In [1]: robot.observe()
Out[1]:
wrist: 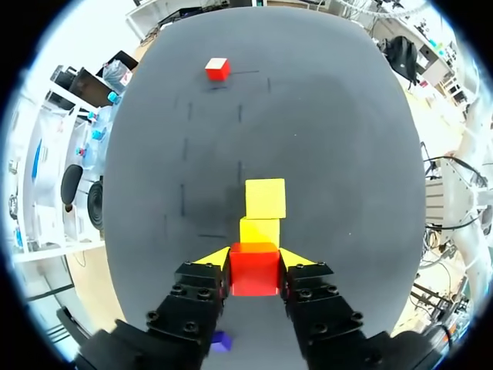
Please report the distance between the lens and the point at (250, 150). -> 0.217 m.
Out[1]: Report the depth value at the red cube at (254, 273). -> 0.095 m.
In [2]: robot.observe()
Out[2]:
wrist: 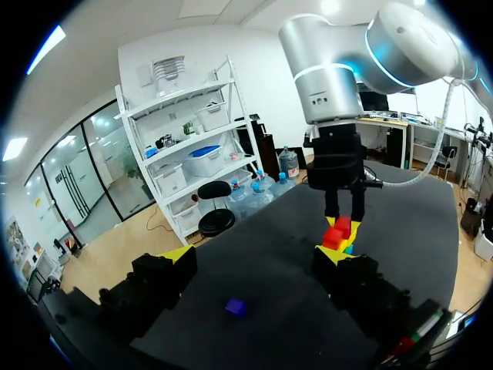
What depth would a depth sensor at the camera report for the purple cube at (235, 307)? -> 0.254 m.
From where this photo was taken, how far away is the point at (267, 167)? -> 2.018 m.
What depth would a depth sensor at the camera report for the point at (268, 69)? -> 1.932 m.
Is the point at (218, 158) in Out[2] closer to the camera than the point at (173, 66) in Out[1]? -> No.
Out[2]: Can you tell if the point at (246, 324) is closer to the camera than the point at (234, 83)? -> Yes.
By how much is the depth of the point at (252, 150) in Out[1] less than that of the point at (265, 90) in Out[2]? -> 1.817 m.
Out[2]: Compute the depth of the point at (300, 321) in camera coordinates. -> 0.218 m.
